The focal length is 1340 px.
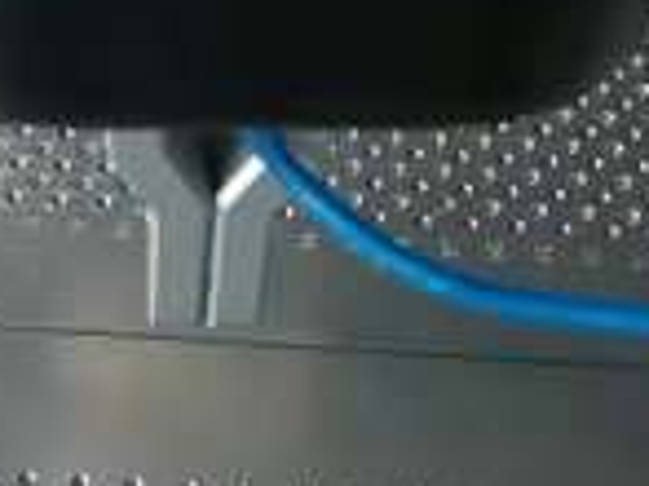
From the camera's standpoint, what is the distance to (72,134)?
1.980 feet

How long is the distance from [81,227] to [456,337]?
0.163 meters

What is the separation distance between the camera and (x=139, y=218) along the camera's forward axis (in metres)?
0.576

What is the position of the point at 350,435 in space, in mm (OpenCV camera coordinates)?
(10, 73, 522)

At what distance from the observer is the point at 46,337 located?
0.529 metres

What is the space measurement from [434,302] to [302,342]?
0.061 metres

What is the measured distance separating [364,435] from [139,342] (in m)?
0.095

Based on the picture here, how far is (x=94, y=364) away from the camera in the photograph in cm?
52.4

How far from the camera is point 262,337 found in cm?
54.5

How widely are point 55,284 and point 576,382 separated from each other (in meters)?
0.212

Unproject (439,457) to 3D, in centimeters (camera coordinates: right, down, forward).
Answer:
(4.2, 8.1, 52.2)

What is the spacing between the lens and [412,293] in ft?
1.876

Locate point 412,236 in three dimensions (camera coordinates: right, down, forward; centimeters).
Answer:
(3.7, -0.3, 59.3)

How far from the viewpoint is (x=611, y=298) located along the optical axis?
1.925ft

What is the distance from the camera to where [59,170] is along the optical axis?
58.7 centimetres

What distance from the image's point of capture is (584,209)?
617 millimetres
